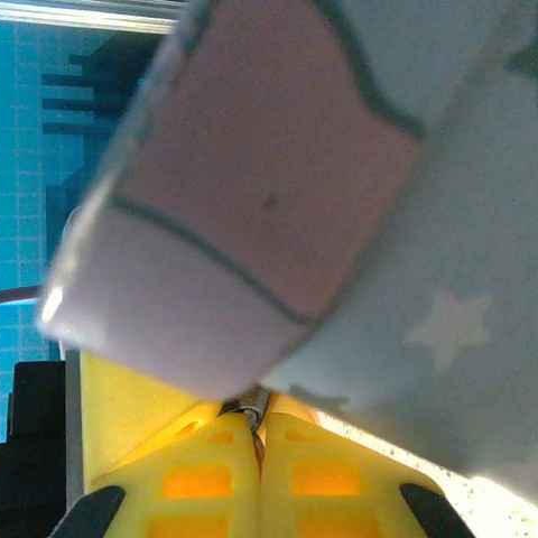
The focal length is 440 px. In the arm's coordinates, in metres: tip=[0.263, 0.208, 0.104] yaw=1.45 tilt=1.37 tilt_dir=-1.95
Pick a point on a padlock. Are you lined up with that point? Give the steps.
Padlock: pixel (252, 408)
Where the gripper would land if lowered straight down: (259, 435)
Error right in the image ~ -0.001 m
Error up in the image ~ 0.006 m
Image right, in the arm's axes = (cos(yaw), sin(yaw)) = (cos(1.45), sin(1.45)) = (0.121, 0.993)
Image up, in the arm's axes = (-sin(yaw), cos(yaw)) = (-0.993, 0.121)
Move = error right * image right + error up * image up = -0.001 * (0.121, 0.993) + 0.006 * (-0.993, 0.121) = (-0.006, 0.000) m
New position = tip + move = (0.263, 0.208) + (-0.006, 0.000) = (0.257, 0.208) m
Distance to move = sqrt((-0.006)**2 + 0.000**2) = 0.006 m
Lined up (within 0.02 m)? 0.006 < 0.02, so yes
